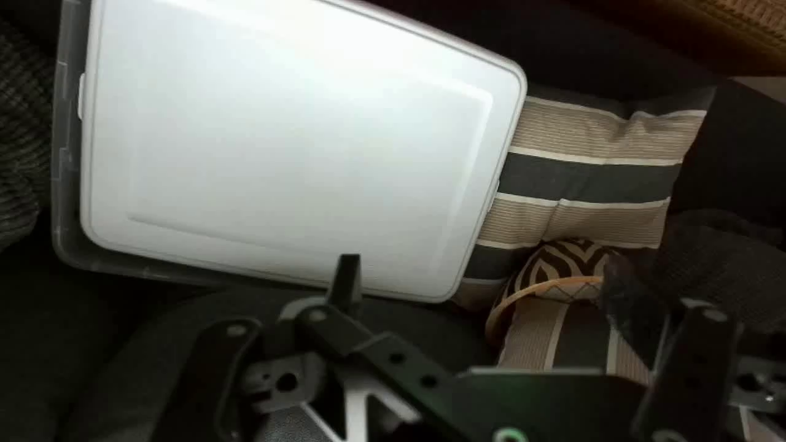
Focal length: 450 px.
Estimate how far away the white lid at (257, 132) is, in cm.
60.5
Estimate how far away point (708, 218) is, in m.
0.884
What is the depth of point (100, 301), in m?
0.620
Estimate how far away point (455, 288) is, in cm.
75.7
